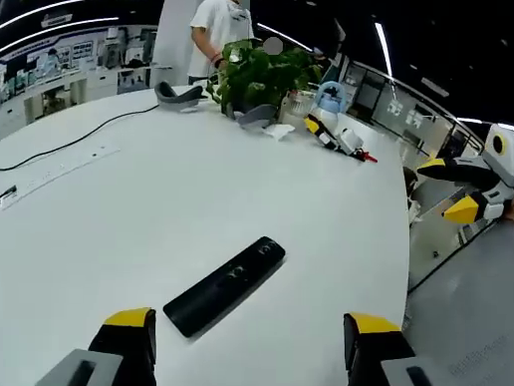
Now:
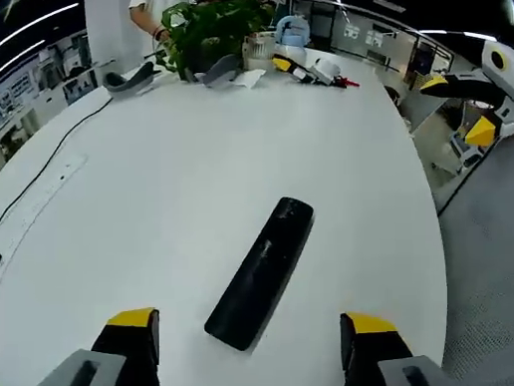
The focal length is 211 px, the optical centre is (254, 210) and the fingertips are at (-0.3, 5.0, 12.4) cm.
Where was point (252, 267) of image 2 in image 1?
[217, 280]
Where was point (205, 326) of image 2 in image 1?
[164, 308]
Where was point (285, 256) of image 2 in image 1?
[246, 280]
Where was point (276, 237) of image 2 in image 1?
[246, 264]
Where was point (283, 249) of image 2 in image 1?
[248, 275]
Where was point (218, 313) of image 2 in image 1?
[180, 302]
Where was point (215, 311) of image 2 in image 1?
[176, 300]
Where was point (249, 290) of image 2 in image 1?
[210, 294]
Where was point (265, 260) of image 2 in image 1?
[230, 277]
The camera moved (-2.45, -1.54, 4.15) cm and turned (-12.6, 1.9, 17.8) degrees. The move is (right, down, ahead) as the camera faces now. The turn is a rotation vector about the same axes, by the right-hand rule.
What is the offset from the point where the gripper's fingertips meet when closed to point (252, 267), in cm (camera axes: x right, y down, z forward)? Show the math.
Match in image 1: (217, 280)
Lens distortion: too large to triangulate
Depth ≈ 16.7 cm
Right of the camera = (x − centre x) × depth / focal length = (252 − 254) × 16.7 / 211 = -0.2 cm
Down from the camera = (y − centre y) × depth / focal length = (267 − 210) × 16.7 / 211 = 4.5 cm
Offset = (right, down, depth) − fingertips = (-0.2, 4.5, 16.7) − (-0.3, 5.0, 12.4) = (0.1, -0.5, 4.3) cm
Is that point where the fingertips would close? no
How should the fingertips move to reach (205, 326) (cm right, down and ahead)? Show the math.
Match in image 1: (164, 308)
Lens distortion: too large to triangulate
Depth ≈ 13.8 cm
Right of the camera ≈ -3.6 cm
Down from the camera ≈ 8.7 cm
Offset = (right, down, depth) − fingertips = (-3.6, 8.7, 13.8) − (-0.3, 5.0, 12.4) = (-3.3, 3.7, 1.4) cm
Is that point where the fingertips would close? no
